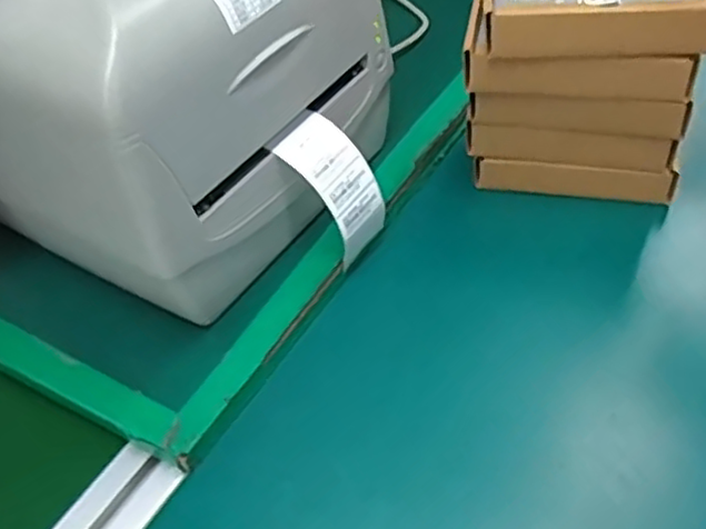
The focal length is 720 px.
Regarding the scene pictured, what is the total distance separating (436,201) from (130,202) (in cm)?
21.9

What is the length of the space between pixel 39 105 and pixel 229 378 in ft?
0.540

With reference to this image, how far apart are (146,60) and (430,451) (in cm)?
39.5

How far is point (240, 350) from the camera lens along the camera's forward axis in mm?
409

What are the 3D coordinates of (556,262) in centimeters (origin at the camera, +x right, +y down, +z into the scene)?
(14.2, -0.1, 49.8)

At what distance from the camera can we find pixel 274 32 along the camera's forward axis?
1.224ft

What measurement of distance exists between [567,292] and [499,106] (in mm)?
150

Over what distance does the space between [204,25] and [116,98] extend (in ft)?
0.188

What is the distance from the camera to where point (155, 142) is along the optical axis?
13.13 inches

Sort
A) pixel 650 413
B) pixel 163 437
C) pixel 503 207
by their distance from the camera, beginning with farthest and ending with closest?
pixel 650 413 > pixel 503 207 > pixel 163 437

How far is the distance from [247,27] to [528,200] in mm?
225

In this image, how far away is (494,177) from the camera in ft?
1.590

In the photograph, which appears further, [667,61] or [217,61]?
[667,61]

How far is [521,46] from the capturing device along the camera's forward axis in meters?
0.398

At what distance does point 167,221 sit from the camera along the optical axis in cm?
35.2

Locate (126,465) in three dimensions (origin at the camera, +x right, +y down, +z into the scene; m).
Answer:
(-0.121, 0.107, 0.396)

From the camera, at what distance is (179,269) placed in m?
0.370

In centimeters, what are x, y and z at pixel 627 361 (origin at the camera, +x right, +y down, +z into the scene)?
(20.5, 7.3, 52.9)

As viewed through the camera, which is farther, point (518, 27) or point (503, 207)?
point (503, 207)

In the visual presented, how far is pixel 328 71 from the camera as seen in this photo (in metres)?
0.427

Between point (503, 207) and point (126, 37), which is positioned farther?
point (503, 207)

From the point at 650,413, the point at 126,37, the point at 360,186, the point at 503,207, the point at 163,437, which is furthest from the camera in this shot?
the point at 650,413

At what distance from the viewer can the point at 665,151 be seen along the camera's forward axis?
43.7 cm
